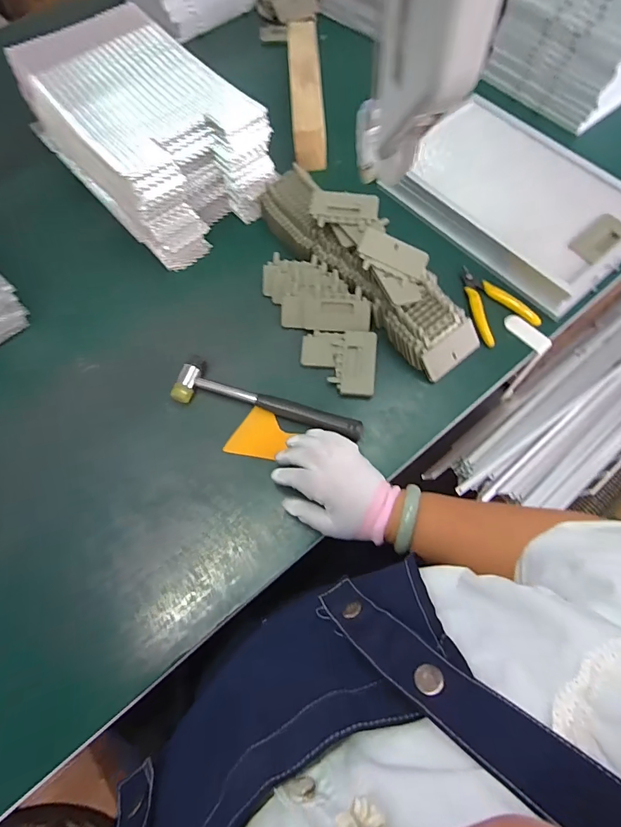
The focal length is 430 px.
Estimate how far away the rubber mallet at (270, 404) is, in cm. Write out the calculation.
Endpoints: (176, 380), (361, 422)
Real span ≈ 23.6 cm
Span in the image = √((361 − 176)² + (422 − 380)²) = 190 px
Distance from the camera = focal length × real span / span in the image = 430 × 23.6 / 190 = 53.4 cm
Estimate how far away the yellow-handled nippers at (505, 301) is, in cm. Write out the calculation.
Endpoints: (462, 270), (495, 343)
Real span ≈ 10.8 cm
Span in the image = √((495 − 462)² + (343 − 270)²) = 80 px
Distance from the camera = focal length × real span / span in the image = 430 × 10.8 / 80 = 58.0 cm
